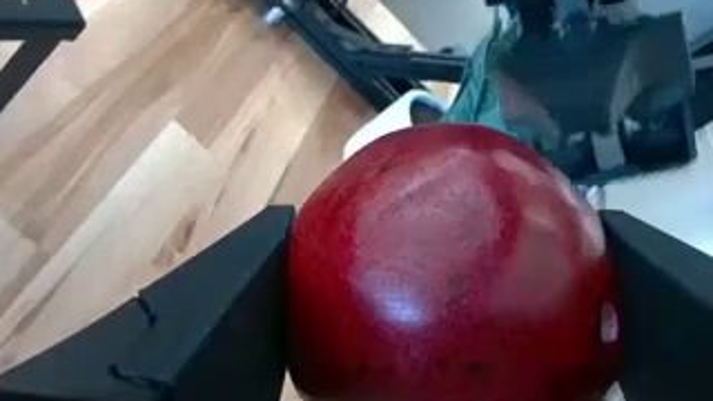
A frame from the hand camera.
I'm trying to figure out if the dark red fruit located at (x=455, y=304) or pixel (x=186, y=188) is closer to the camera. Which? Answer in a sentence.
The dark red fruit located at (x=455, y=304) is closer to the camera.
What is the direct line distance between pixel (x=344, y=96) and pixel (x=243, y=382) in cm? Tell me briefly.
Straight line: 60.2 centimetres.
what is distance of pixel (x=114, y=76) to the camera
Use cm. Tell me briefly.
About 47.8 centimetres.
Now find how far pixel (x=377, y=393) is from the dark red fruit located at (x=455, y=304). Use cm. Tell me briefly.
Roughly 1.4 centimetres.
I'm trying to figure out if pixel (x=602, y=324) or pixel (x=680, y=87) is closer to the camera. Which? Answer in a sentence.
I'd say pixel (x=602, y=324).
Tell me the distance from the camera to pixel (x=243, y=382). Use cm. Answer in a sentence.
The camera is 8.3 centimetres from pixel (x=243, y=382).
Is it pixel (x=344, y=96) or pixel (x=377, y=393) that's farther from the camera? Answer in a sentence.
That would be pixel (x=344, y=96).
